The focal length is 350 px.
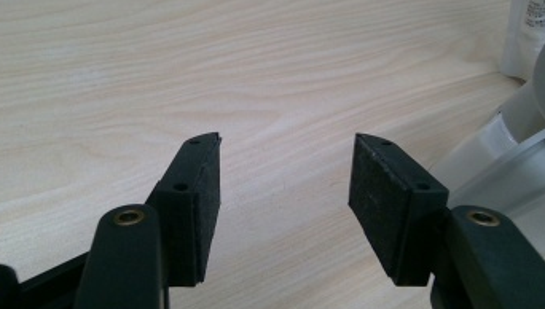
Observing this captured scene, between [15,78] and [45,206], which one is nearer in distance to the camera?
[45,206]

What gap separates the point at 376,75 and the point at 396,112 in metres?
0.038

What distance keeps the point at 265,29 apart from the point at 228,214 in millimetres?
163

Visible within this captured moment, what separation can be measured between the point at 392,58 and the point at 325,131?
0.366 ft

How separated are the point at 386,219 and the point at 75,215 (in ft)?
0.480

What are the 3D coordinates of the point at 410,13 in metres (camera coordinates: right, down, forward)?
(0.133, -0.136, 0.339)

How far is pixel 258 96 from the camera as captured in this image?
235mm

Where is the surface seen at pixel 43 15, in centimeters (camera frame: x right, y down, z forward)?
(-15.7, -9.6, 23.4)

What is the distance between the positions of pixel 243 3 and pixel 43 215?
8.59 inches

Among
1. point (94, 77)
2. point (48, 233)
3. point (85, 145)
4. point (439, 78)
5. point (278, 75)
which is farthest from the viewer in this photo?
point (439, 78)

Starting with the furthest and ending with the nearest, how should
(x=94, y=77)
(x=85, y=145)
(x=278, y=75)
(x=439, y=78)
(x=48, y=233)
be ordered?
(x=439, y=78)
(x=278, y=75)
(x=94, y=77)
(x=85, y=145)
(x=48, y=233)

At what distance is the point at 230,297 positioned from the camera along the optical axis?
159 millimetres

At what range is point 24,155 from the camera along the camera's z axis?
0.176m

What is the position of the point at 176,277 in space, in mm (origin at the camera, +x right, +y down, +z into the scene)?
(-24, 30, 84)

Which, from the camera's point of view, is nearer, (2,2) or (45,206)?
(45,206)

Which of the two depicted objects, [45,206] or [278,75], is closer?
[45,206]

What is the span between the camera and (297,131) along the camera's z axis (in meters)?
0.225

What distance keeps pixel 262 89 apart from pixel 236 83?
0.018m

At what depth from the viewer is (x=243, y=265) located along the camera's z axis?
16.9cm

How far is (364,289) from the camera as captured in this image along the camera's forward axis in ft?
0.578

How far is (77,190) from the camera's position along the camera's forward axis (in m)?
0.172

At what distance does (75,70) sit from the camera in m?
0.214

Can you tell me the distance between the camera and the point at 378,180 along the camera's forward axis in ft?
0.313
